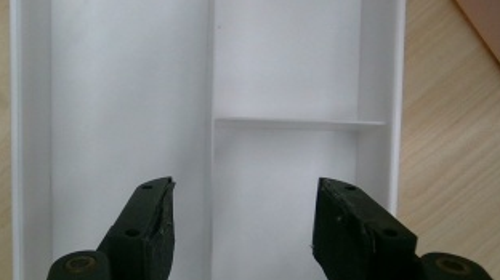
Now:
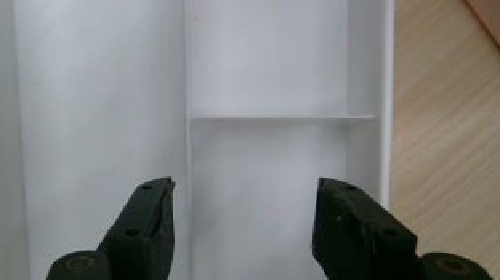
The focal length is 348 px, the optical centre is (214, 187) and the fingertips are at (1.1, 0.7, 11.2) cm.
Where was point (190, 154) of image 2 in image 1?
[213, 152]
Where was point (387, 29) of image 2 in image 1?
[398, 38]
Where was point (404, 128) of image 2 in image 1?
[410, 136]
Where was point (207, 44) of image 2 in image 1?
[230, 50]
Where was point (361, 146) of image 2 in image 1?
[371, 151]
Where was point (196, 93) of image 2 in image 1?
[219, 95]
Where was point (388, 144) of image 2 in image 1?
[397, 150]
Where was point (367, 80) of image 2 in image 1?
[378, 89]
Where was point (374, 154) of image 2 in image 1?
[383, 158]
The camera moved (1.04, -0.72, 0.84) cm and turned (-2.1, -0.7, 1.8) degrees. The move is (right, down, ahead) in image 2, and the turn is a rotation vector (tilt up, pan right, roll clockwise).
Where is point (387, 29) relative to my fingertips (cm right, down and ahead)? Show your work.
In image 1: (398, 38)
Lens distortion: small
With the camera's turn undone = (398, 38) rotated by (2.1, 0.7, -1.8) degrees = (402, 16)
Shift in x = 402 - 387 = 15 px
Pixels from centre = 402 - 214 = 188 px
Depth = (focal length * move right - pixels from centre * move ahead) / shift = (348 * 1.04 - 188 * 0.84) / 15 = (361.92 - 157.92) / 15 = 204 / 15 = 13.6 cm
Right of the camera = (x - centre x) * depth / focal length = (387 - 214) * 13.6 / 348 = 6.8 cm
Down from the camera = (y - centre y) * depth / focal length = (29 - 187) * 13.6 / 348 = -6.2 cm
From the fingertips = (right, down, depth) - fingertips = (6.8, -6.2, 13.6) - (1.1, 0.7, 11.2) = (5.7, -6.9, 2.4) cm
Would the fingertips close on that exact spot? no
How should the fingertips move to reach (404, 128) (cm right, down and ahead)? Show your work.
In image 1: (410, 136)
Lens distortion: small
With the camera's turn undone = (410, 136) rotated by (2.1, 0.7, -1.8) degrees = (415, 116)
Shift in y = 116 - 128 = -12 px
Pixels from centre = 116 - 187 = -71 px
Depth = (focal length * move down - pixels from centre * move ahead) / shift = (348 * (-0.72) - (-71) * 0.84) / (-12) = (-250.56 - (-59.64)) / (-12) = -190.92 / (-12) = 15.9 cm
Right of the camera = (x - centre x) * depth / focal length = (404 - 214) * 15.9 / 348 = 8.7 cm
Down from the camera = (y - centre y) * depth / focal length = (128 - 187) * 15.9 / 348 = -2.7 cm
From the fingertips = (right, down, depth) - fingertips = (8.7, -2.7, 15.9) - (1.1, 0.7, 11.2) = (7.6, -3.4, 4.7) cm
Would the fingertips close on that exact spot? no
